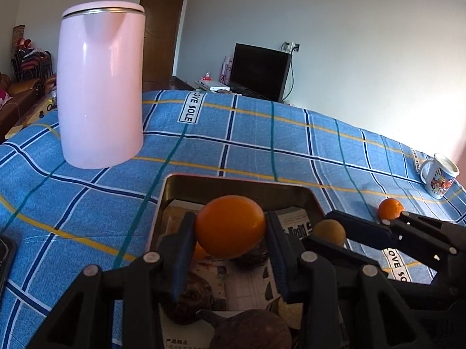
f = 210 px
To swap the places of the orange at 229,226 and the tall pink jug, which way in the image must the tall pink jug move, right or left? -> right
If the image were mirrored left to right before planning, on which side, right or left, would the tall pink jug appear? -> right
Looking at the front of a transparency of this image, is the small yellow fruit at 330,230 on the left or right of the orange at 229,226? -> right
Suppose a person claims the tall pink jug is farther from the lens than the small yellow fruit at 330,230. Is that person right or wrong? -> right
To move the small yellow fruit at 330,230 farther from the middle of the picture, which way would it have to go, right or left? -> right
If the camera fired its flash, would the small yellow fruit at 330,230 catch less of that light than the tall pink jug? -> no
